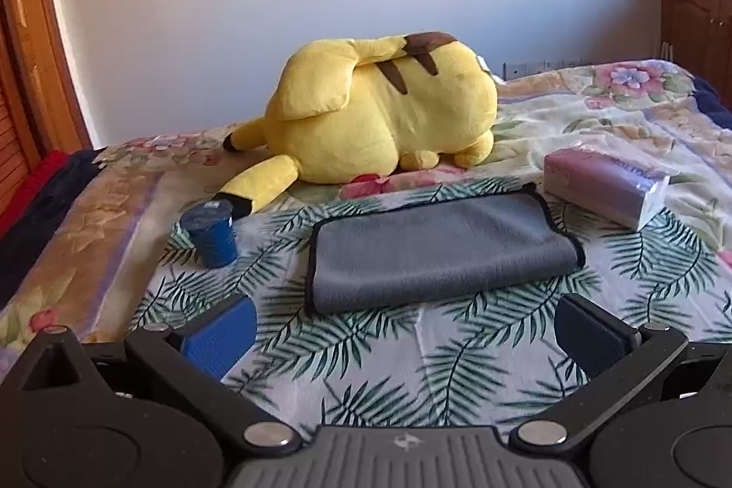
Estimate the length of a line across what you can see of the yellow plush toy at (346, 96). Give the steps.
Real size ≈ 22.1 cm
Edges: (334, 40), (363, 174)
Size in the image = √((363 − 334)² + (174 − 40)²) = 137 px
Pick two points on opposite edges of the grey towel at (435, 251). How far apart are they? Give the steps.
Real size ≈ 28.8 cm
Edges: (308, 271), (558, 232)
Size in the image = √((558 − 308)² + (271 − 232)²) = 253 px
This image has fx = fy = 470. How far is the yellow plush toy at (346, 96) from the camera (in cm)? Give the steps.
Distance = focal length × real size / size in the image = 470 × 22.1 / 137 = 75.8 cm
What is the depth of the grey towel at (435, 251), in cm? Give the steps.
Distance = focal length × real size / size in the image = 470 × 28.8 / 253 = 53.5 cm
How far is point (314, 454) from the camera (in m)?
0.056
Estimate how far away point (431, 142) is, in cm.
75.7
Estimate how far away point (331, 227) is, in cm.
58.7
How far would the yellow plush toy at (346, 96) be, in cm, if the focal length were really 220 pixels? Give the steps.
Distance = focal length × real size / size in the image = 220 × 22.1 / 137 = 35.5 cm
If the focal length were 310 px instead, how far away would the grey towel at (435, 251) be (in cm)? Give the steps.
Distance = focal length × real size / size in the image = 310 × 28.8 / 253 = 35.3 cm
